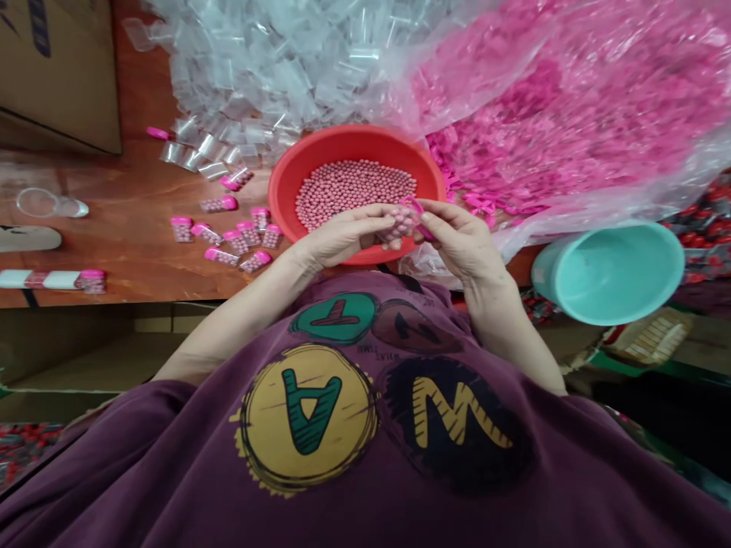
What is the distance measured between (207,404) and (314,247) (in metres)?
0.19

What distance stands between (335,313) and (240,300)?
13.0cm

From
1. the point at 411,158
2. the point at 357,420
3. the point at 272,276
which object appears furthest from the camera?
the point at 411,158

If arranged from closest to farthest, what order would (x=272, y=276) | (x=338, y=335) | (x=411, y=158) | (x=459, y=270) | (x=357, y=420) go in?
(x=357, y=420) < (x=338, y=335) < (x=272, y=276) < (x=459, y=270) < (x=411, y=158)

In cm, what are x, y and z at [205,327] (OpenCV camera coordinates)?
(-18.5, 8.1, 26.7)

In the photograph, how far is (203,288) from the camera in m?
0.54

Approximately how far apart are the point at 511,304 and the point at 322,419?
0.815ft

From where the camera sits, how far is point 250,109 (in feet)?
1.53

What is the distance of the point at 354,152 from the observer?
474 mm

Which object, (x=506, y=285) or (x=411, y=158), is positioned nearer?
(x=506, y=285)

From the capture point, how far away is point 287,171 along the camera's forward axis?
16.39 inches

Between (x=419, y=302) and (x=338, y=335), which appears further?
(x=419, y=302)

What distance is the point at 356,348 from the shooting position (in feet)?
0.66

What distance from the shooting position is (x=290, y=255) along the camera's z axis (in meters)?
0.27

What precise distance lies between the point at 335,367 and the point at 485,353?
0.474 ft

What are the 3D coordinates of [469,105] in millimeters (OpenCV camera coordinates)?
(164, -354, 386)

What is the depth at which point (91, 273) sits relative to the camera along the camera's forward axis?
1.602 ft

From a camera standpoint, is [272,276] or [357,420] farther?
[272,276]

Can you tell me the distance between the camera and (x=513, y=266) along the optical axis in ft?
2.20

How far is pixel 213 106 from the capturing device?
16.67 inches

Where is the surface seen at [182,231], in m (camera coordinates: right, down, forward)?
(-0.404, -0.126, 0.497)

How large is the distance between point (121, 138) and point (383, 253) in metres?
0.61

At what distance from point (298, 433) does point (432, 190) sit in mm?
507
